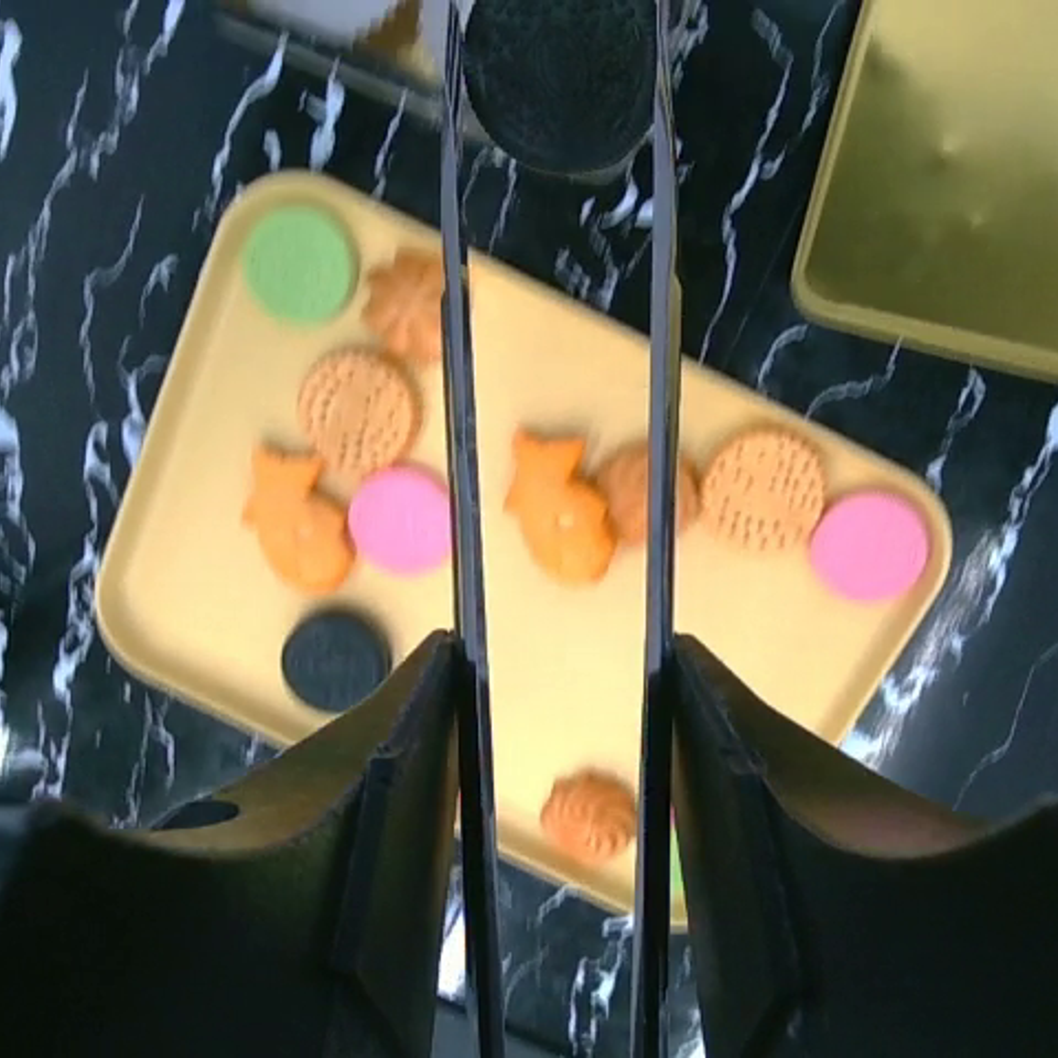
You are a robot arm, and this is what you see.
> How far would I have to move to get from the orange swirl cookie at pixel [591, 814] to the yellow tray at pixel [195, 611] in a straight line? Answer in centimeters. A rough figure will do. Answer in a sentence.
The distance from the orange swirl cookie at pixel [591, 814] to the yellow tray at pixel [195, 611] is 19 cm.
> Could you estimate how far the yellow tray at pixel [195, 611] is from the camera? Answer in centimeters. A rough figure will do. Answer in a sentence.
Measured from the camera, the yellow tray at pixel [195, 611] is 37 cm away.
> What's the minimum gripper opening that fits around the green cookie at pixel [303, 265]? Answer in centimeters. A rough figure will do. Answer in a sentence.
Side to side, the width of the green cookie at pixel [303, 265] is about 4 cm.
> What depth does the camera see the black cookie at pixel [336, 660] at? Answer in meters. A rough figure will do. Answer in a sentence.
Measured from the camera, the black cookie at pixel [336, 660] is 0.36 m away.
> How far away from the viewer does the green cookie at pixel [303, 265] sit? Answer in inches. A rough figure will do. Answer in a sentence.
From the viewpoint of this photo, the green cookie at pixel [303, 265] is 13 in away.
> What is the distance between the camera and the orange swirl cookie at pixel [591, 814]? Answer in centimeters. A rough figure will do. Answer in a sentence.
The camera sees the orange swirl cookie at pixel [591, 814] at a depth of 37 cm.
